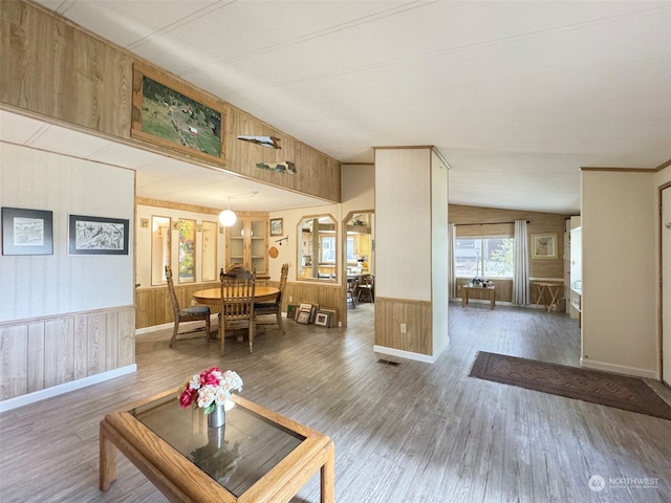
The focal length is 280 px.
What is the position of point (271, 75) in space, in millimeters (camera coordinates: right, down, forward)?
(-554, -1510, 2449)

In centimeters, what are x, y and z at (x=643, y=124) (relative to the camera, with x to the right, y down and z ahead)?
(255, -106, 236)

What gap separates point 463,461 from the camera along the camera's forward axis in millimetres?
1963

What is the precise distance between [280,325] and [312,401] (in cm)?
240

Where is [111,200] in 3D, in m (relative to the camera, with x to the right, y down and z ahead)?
(-2.55, -0.58, 3.24)

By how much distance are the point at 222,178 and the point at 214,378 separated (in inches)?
101

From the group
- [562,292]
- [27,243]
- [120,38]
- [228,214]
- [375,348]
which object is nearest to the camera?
[120,38]

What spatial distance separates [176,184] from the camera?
3.96 metres

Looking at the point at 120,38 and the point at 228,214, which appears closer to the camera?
the point at 120,38

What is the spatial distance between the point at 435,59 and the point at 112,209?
3.58m

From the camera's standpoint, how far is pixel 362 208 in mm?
5402

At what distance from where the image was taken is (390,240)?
4133 mm

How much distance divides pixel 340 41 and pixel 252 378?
329 centimetres

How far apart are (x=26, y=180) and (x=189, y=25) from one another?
221cm

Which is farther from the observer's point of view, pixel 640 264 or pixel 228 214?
pixel 228 214

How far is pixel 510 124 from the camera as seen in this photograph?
271cm

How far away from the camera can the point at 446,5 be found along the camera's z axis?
60.1 inches

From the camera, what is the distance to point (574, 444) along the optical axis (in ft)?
7.02

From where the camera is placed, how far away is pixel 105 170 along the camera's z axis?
3.17 m

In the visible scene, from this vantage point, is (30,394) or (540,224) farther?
(540,224)

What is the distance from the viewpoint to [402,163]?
4.05 meters

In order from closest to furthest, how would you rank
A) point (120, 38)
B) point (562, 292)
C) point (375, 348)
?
point (120, 38), point (375, 348), point (562, 292)

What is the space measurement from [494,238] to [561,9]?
783 centimetres
